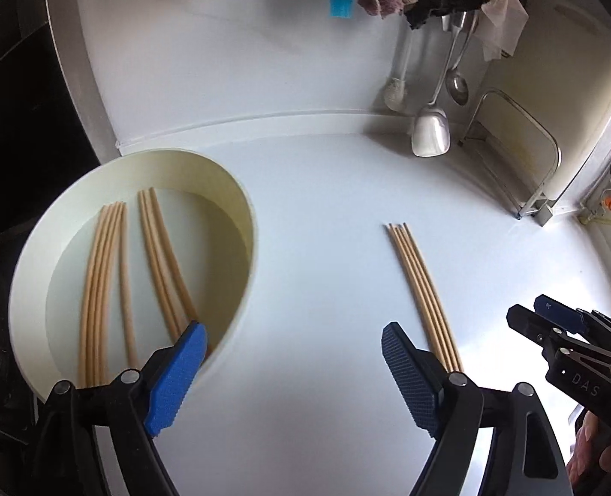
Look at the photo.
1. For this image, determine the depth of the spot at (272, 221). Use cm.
31.2 centimeters
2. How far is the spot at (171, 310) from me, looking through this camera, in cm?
21.1 centimeters
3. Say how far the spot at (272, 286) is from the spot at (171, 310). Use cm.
10.3 centimeters
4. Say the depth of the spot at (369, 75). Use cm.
36.4 centimeters
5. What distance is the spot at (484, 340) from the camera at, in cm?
24.3 centimeters
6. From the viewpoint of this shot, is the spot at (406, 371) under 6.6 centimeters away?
No
